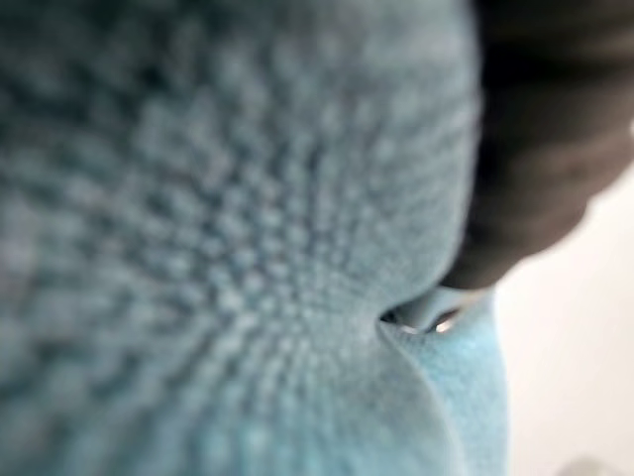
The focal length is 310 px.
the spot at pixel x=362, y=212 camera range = 0.045 m
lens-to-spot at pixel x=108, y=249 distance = 0.036 m
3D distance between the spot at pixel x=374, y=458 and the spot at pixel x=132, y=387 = 0.036 m
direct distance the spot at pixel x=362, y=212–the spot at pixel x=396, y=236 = 0.008 m
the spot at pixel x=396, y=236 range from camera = 0.049 m
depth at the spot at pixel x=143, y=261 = 0.038 m
